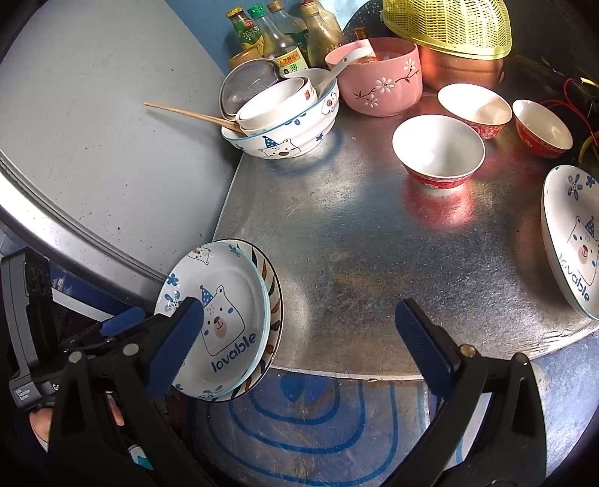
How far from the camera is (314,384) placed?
19.4 cm

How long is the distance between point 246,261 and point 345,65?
0.273m

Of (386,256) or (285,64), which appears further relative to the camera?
(285,64)

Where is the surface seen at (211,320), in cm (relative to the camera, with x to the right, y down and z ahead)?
(-10.1, 10.0, 25.2)

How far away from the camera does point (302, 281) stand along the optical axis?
0.249m

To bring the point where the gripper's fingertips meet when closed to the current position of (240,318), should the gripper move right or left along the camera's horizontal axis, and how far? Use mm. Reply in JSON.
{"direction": "left", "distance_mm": 61}

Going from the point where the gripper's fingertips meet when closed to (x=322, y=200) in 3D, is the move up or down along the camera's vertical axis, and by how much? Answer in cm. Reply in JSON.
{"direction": "up", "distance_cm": 8.4}

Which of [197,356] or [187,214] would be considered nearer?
[197,356]

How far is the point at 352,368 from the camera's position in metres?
0.183

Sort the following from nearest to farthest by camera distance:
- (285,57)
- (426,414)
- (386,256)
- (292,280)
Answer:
1. (426,414)
2. (386,256)
3. (292,280)
4. (285,57)

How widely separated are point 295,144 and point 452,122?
20.9 cm

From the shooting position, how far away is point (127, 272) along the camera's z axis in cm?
25.8

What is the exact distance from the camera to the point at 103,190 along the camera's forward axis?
22.6cm

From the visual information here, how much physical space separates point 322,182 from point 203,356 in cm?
27.1

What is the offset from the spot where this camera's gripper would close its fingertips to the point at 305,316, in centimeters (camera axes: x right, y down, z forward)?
(0.9, 4.5, 9.9)

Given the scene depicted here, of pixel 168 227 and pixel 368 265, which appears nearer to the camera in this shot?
pixel 368 265

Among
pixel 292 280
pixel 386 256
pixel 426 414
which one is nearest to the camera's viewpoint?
pixel 426 414

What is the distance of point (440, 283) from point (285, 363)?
0.564 feet

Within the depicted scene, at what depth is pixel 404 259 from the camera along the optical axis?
21.1 cm

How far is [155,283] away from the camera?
0.976ft

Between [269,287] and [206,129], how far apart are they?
36.5cm

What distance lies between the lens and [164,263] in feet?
1.036

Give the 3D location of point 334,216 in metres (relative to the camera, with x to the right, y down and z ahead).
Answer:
(0.046, -0.025, 0.272)

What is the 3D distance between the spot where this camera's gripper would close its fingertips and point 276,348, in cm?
8.9

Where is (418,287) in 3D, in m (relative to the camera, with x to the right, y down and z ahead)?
(0.116, 0.047, 0.192)

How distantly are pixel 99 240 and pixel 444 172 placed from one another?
447 millimetres

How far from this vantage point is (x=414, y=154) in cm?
23.7
